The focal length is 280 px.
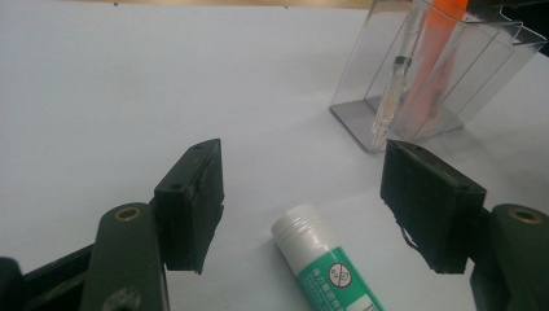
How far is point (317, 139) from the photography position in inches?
8.32

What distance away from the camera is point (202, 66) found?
9.64 inches

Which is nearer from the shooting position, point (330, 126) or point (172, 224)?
point (172, 224)

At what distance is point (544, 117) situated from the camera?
12.26 inches

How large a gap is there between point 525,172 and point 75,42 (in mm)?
393

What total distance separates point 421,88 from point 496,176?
122 millimetres

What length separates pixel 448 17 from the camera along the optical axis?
0.140 metres

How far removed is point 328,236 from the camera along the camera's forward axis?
13.1cm

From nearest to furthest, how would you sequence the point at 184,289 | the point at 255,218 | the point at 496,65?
1. the point at 184,289
2. the point at 255,218
3. the point at 496,65

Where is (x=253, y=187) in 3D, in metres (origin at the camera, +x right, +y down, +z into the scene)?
(-0.013, 0.019, 0.171)

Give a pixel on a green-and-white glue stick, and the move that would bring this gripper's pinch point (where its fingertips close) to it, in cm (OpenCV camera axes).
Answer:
[328, 266], offset (1.3, 4.6, 0.9)

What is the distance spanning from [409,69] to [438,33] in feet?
0.082

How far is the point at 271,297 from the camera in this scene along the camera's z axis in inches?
5.14

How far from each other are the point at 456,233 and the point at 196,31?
289 millimetres

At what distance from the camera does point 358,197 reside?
0.596 feet

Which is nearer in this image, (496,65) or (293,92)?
(496,65)

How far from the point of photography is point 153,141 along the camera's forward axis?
0.179m

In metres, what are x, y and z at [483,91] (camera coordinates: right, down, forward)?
(0.161, -0.049, 0.214)
